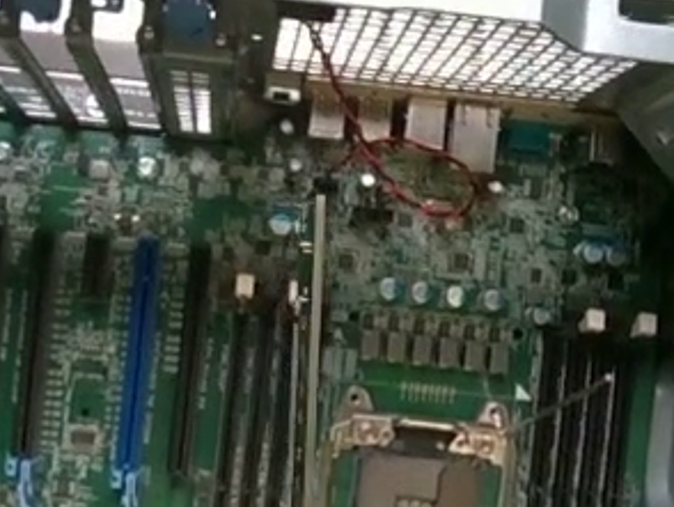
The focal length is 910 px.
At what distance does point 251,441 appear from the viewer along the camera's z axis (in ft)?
1.161

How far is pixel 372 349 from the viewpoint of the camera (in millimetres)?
360

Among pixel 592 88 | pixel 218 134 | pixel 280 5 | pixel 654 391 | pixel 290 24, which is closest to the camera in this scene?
pixel 280 5

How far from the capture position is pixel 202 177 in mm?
363

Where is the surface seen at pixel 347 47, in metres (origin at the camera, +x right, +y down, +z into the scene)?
(0.003, -0.067, 0.304)

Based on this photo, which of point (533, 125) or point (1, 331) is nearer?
point (1, 331)

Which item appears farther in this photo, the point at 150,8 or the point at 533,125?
the point at 533,125

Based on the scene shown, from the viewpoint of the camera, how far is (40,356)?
13.46 inches

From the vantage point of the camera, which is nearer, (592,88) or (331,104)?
(592,88)

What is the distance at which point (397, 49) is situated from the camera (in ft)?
0.985

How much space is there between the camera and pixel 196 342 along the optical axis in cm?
35.0

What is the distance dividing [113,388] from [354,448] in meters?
0.099

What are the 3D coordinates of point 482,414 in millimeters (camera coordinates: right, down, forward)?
(58, 65, 368)

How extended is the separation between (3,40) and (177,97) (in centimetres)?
6.5

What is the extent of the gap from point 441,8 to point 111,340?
196 millimetres

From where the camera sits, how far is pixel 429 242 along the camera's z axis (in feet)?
1.221

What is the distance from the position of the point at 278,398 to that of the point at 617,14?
0.619 ft

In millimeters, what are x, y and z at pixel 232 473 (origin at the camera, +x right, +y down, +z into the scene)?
(-41, 88, 352)

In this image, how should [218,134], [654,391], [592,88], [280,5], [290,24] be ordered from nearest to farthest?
[280,5], [290,24], [592,88], [218,134], [654,391]

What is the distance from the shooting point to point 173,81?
28.1 cm

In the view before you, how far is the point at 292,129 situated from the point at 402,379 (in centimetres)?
10.9

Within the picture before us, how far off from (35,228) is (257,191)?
90 mm

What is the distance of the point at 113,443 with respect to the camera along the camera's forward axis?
0.348 metres
